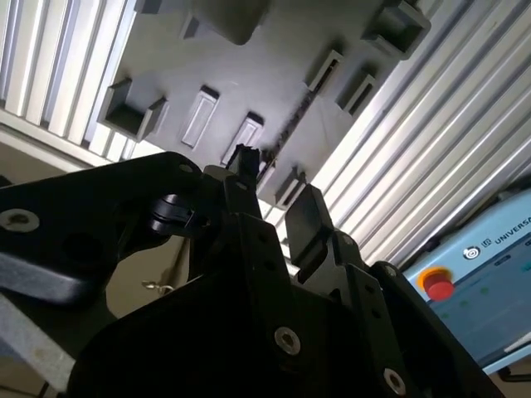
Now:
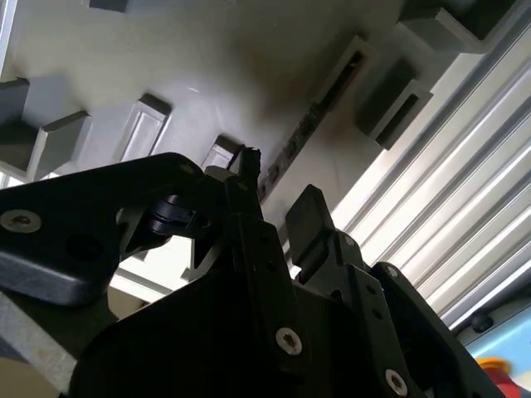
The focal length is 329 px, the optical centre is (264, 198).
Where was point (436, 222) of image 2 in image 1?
[396, 171]
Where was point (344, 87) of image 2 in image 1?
[327, 80]
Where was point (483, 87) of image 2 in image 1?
[421, 77]
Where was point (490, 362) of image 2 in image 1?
[436, 270]
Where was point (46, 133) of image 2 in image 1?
[151, 111]
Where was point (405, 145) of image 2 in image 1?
[371, 115]
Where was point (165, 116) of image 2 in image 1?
[216, 100]
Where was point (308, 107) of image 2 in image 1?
[305, 93]
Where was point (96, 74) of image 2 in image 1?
[173, 74]
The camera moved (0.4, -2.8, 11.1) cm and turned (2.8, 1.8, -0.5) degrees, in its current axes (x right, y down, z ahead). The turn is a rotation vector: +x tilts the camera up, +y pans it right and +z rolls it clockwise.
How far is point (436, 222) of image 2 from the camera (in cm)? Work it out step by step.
Match in image 1: (396, 171)
Lens distortion: small
Corrected for the turn = (396, 171) rotated by (-2.8, -1.8, 0.5) degrees = (384, 188)
Disparity in x = 384 − 436 = -52 px
Pixels from centre = 384 − 264 = 120 px
Depth = (focal length × move right − pixels from centre × move ahead) ÷ disparity = (329 × 0.4 − 120 × 11.1) ÷ (-52) = (131.6 − 1332) ÷ (-52) = -1200.4 ÷ (-52) = 23.1 cm
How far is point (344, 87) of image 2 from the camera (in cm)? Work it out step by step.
Match in image 1: (327, 80)
Lens distortion: small
Corrected for the turn = (327, 80) rotated by (-2.8, -1.8, 0.5) degrees = (316, 99)
Disparity in x = 316 − 344 = -28 px
Pixels from centre = 316 − 264 = 52 px
Depth = (focal length × move right − pixels from centre × move ahead) ÷ disparity = (329 × 0.4 − 52 × 11.1) ÷ (-28) = (131.6 − 577.2) ÷ (-28) = -445.6 ÷ (-28) = 15.9 cm
